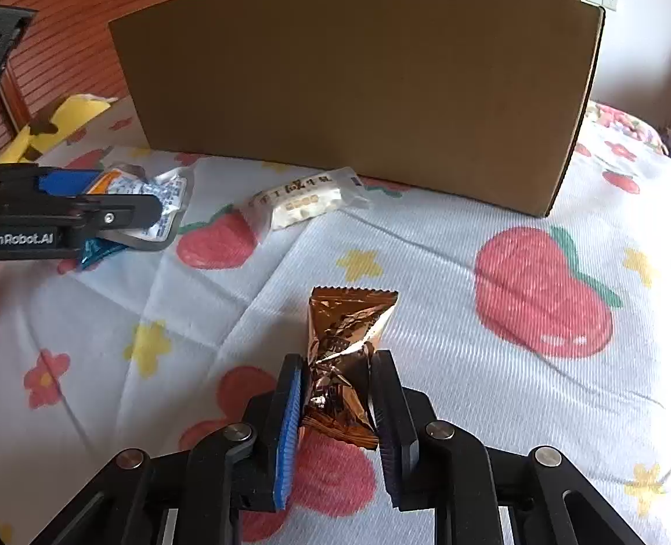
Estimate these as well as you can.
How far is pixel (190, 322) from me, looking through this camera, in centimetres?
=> It's roughly 14.6 cm from the lens.
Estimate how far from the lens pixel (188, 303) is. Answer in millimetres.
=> It's 153 mm away.
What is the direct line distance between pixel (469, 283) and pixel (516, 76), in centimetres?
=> About 9.7 cm.
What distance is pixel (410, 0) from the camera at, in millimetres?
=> Approximately 118 mm.
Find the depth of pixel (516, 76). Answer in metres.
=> Depth: 0.126 m.
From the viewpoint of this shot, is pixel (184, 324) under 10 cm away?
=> nope
